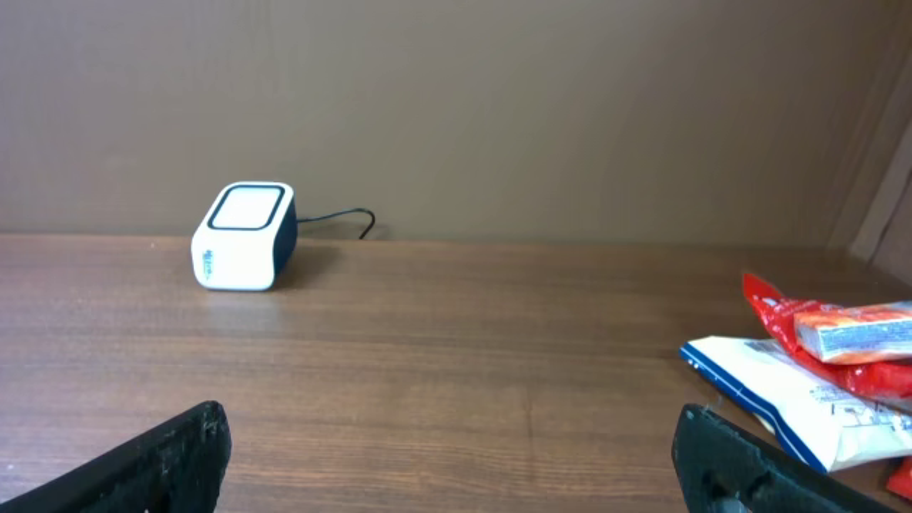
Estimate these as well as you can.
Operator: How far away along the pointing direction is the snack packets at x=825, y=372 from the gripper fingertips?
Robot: 185 millimeters
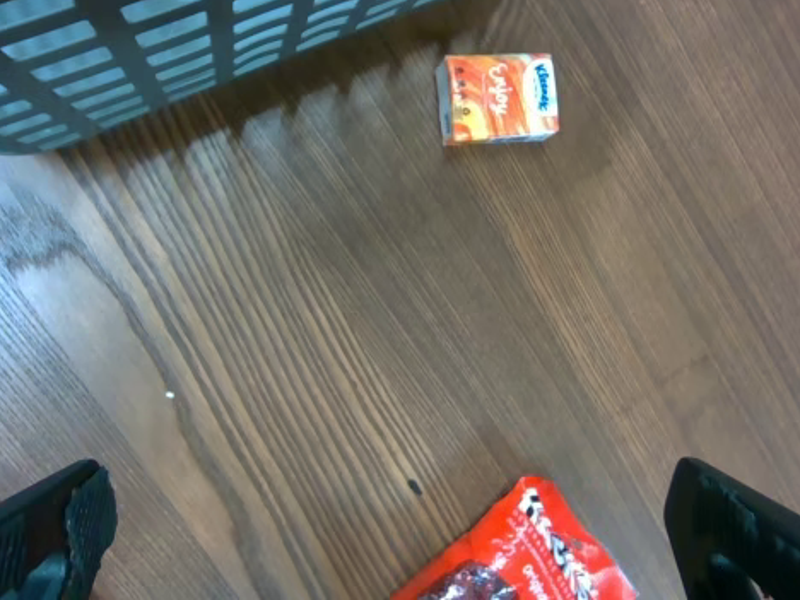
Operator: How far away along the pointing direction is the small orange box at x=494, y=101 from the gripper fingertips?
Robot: 293 millimeters
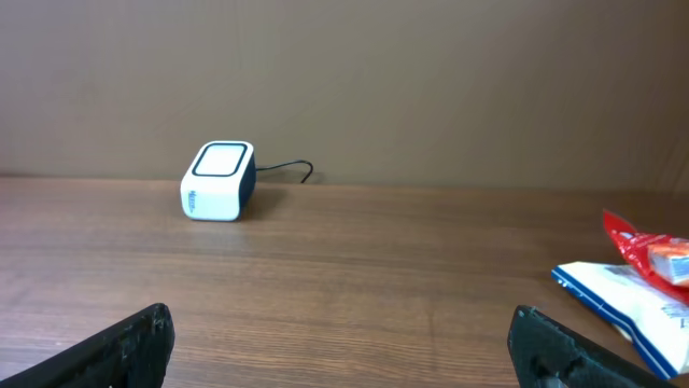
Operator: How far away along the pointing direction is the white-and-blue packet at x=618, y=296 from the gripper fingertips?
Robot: 184 millimeters
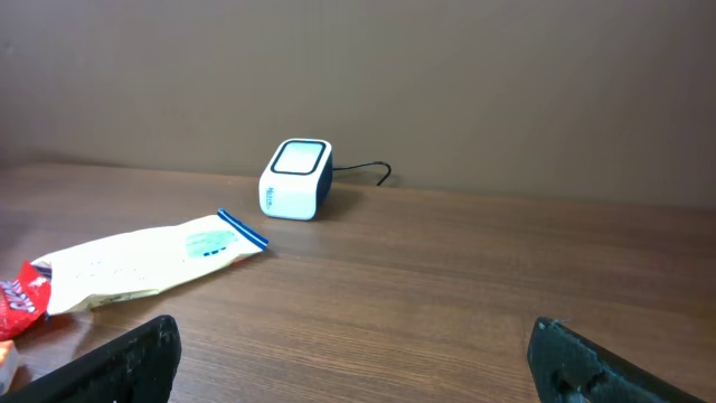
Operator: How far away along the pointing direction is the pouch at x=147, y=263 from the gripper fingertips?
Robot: 254 millimeters
